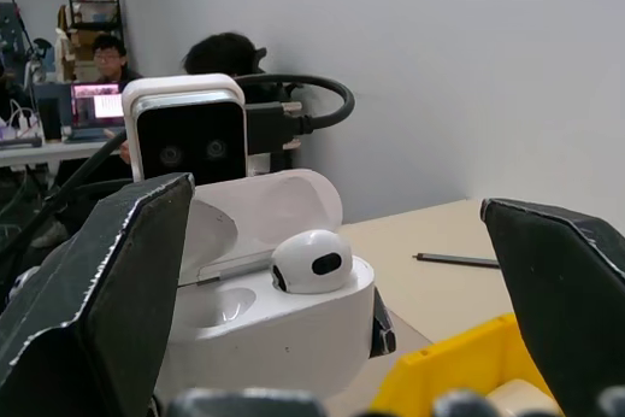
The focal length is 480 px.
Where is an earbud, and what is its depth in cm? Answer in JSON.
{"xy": [310, 262], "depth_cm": 13.1}
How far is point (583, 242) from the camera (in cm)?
7.0
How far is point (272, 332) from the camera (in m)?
0.122
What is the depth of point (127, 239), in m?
0.066
